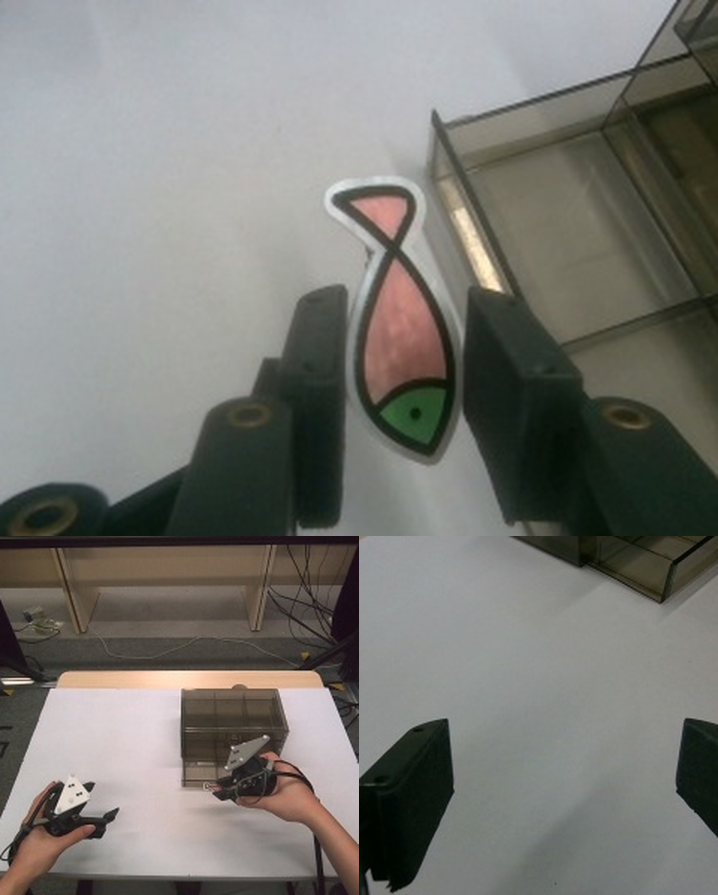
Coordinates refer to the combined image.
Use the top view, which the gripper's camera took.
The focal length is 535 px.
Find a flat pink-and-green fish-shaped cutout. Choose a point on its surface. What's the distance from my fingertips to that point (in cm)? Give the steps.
Where the fingertips would meet: pixel (398, 325), depth ~ 11.2 cm
Flat pink-and-green fish-shaped cutout: pixel (396, 321), depth ~ 8.8 cm
Ahead = object depth - fingertip depth = 8.8 - 11.2 = -2.4 cm
Right of the fingertips ~ -0.2 cm
Down from the fingertips ~ -0.2 cm
Total distance = sqrt(ahead**2 + right**2 + down**2) = sqrt((-2.4)**2 + (-0.2)**2 + (-0.2)**2) = 2.4 cm
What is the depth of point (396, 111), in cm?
20.2
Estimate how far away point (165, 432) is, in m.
0.159
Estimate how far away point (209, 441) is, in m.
0.064
